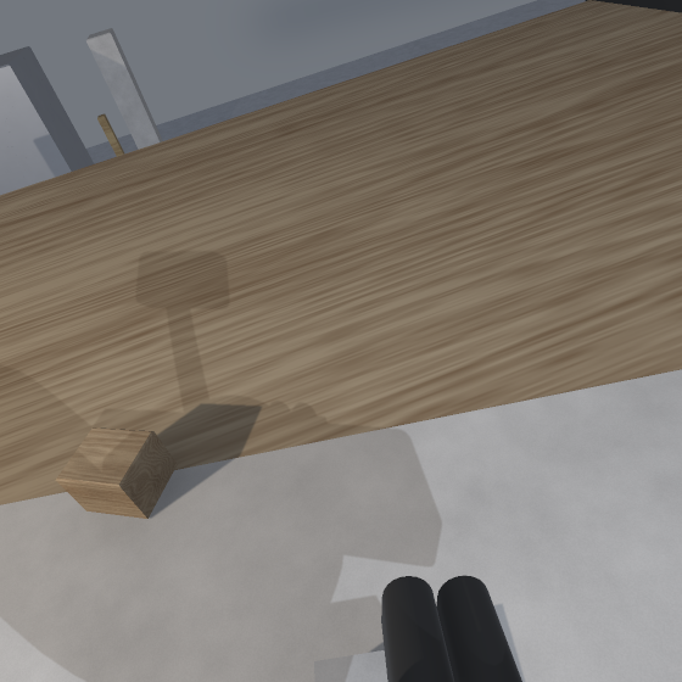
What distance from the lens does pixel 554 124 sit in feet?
1.895

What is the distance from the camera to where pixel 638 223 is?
412mm

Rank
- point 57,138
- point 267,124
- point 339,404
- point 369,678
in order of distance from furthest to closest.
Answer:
point 57,138 > point 267,124 > point 339,404 > point 369,678

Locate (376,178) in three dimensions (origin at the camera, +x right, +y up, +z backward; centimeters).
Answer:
(3.9, 17.7, -57.8)

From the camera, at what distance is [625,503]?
0.823ft

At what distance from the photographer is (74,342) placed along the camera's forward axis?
467mm

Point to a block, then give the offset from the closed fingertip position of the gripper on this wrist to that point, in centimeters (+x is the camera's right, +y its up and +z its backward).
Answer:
(118, 471), offset (-14.4, -1.0, -16.7)

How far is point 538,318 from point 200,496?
0.805ft

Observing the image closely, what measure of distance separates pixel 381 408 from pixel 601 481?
127mm

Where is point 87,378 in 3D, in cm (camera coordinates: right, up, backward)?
(-20.3, -3.0, -42.3)

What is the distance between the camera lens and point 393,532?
266 millimetres

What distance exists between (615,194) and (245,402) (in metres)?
0.353

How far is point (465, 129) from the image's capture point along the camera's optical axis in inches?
24.48

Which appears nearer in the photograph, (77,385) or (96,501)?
(96,501)

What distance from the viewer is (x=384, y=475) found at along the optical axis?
29.2 centimetres

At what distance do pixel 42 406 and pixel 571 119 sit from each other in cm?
58.8

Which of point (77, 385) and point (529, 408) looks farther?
point (77, 385)

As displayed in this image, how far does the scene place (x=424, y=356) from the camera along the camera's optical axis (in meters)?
0.356
